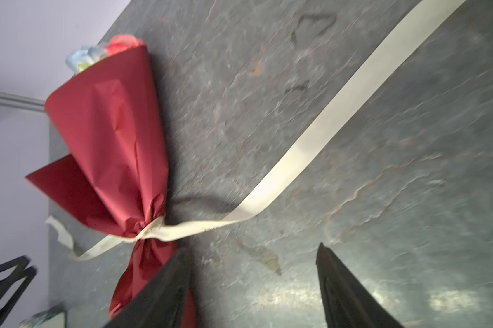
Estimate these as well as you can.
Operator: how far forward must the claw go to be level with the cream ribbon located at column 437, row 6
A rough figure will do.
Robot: Roughly 13 cm ahead of the tips.
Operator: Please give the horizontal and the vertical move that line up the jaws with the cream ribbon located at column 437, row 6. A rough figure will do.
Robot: About 15 cm right and 11 cm up.
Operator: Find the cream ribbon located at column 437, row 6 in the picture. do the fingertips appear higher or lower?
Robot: The fingertips are lower in the picture.
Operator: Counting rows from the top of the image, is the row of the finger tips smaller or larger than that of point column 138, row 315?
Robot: The row number is smaller for the finger tips.
